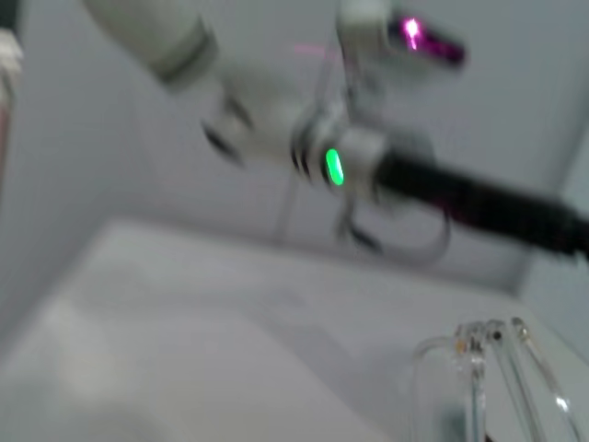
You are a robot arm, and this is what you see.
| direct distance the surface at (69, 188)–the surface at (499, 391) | 56 cm |
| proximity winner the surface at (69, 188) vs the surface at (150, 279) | the surface at (150, 279) |
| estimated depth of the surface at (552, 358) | 63 cm |
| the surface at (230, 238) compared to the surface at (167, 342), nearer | the surface at (167, 342) |
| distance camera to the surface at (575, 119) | 74 cm |
